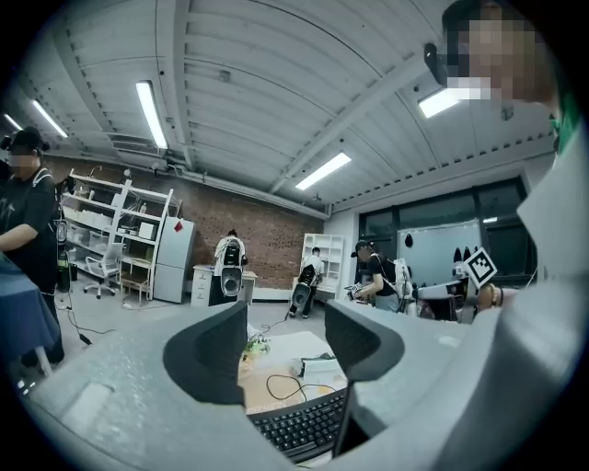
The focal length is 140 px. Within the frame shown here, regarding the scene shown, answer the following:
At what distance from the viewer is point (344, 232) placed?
11.769 feet

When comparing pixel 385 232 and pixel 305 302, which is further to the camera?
pixel 385 232

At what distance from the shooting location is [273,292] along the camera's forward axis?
3.381 meters

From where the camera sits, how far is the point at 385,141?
1562 millimetres

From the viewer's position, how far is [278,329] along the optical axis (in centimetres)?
199.5

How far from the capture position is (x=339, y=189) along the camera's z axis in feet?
10.445

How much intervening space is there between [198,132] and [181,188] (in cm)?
144.5

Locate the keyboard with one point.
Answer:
(299, 429)

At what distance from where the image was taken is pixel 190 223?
2.168m

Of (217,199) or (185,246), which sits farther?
(217,199)

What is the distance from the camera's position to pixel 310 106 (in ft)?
4.307

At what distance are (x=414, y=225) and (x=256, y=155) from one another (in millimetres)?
3509

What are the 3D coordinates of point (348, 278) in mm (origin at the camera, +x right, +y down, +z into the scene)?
(1337, 1099, 3093)

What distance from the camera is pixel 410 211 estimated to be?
250.5 centimetres

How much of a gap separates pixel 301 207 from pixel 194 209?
2579 millimetres

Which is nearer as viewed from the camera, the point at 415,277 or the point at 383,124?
the point at 383,124

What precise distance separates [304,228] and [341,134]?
273.1 centimetres

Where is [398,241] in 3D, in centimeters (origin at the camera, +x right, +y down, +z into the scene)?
(234.2, 20.2, 261.4)
